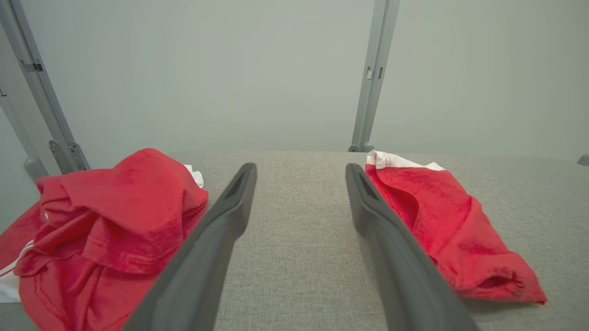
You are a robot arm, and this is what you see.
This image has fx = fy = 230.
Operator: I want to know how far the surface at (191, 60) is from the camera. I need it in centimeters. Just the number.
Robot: 63.8
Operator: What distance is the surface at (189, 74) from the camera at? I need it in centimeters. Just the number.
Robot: 65.7
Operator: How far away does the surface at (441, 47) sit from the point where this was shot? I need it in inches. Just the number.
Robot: 25.9
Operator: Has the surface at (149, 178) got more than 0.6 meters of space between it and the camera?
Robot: no
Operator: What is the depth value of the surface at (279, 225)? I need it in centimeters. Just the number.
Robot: 28.0
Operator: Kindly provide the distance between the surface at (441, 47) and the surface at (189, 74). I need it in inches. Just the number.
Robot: 29.7
